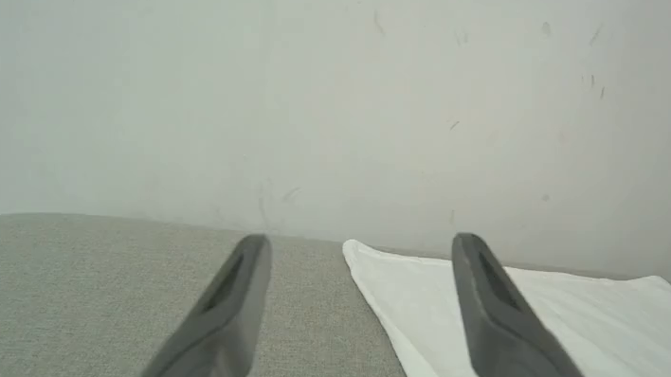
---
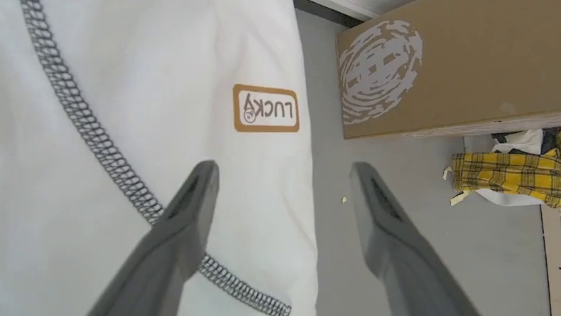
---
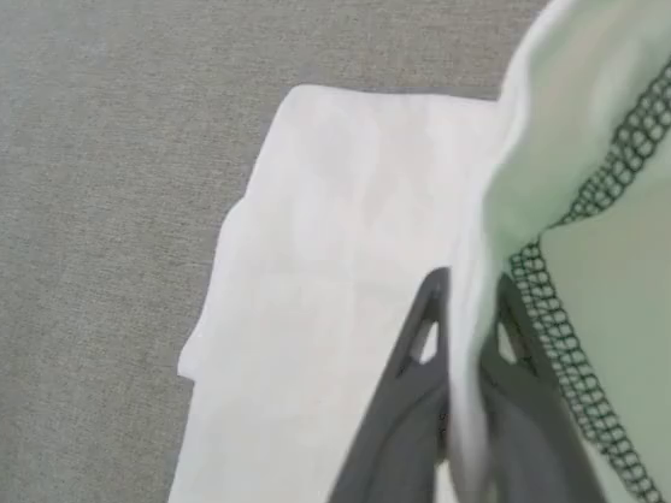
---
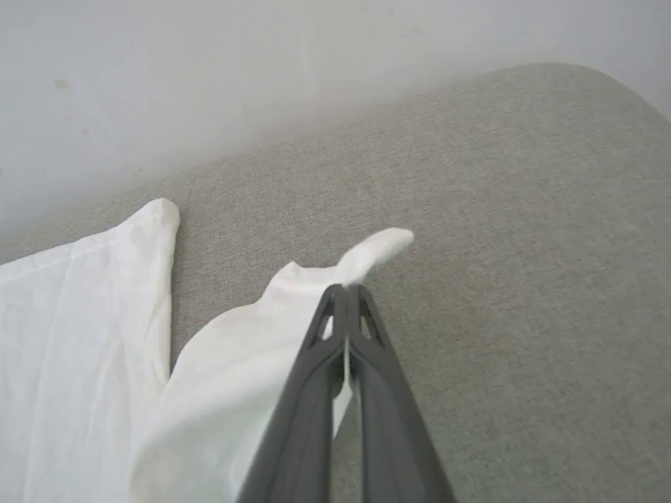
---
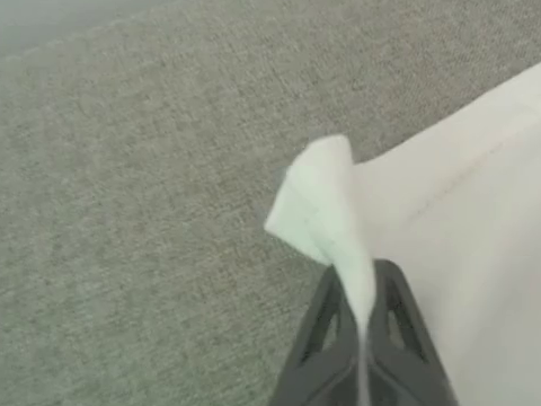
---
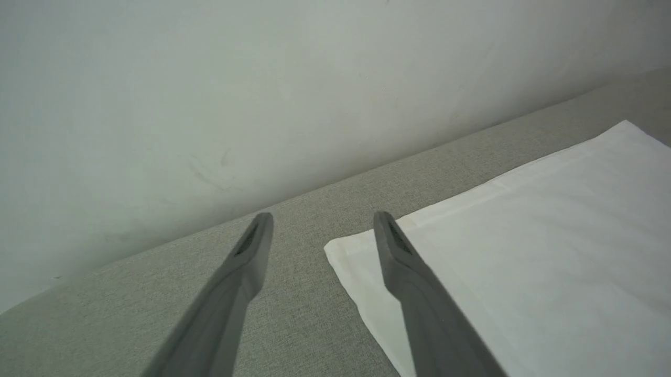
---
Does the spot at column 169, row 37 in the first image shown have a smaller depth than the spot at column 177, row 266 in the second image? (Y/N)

N

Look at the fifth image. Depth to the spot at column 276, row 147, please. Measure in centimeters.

Approximately 14.6 cm

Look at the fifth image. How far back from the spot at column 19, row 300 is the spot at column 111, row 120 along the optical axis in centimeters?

Approximately 2.2 cm

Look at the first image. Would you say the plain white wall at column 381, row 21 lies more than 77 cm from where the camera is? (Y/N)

N

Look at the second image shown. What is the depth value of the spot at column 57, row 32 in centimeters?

Approximately 13.0 cm

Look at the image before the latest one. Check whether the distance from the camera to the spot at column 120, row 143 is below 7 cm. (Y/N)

N

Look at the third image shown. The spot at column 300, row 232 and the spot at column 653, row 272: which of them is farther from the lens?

The spot at column 300, row 232

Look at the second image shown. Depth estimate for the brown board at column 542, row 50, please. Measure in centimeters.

Approximately 47.6 cm

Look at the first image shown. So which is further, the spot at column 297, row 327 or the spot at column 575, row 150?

The spot at column 575, row 150

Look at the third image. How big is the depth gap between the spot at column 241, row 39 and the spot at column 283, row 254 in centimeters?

Approximately 5.6 cm

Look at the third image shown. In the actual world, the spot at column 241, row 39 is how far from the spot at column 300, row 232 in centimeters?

Approximately 11.4 cm

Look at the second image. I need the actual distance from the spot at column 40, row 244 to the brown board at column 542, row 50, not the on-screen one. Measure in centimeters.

Approximately 60.9 cm

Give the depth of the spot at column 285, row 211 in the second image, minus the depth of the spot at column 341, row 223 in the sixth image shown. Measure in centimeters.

-8.7 cm

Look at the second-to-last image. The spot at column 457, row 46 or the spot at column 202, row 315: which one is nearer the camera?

The spot at column 202, row 315

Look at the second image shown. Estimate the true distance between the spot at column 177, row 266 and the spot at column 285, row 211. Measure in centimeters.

Approximately 10.2 cm

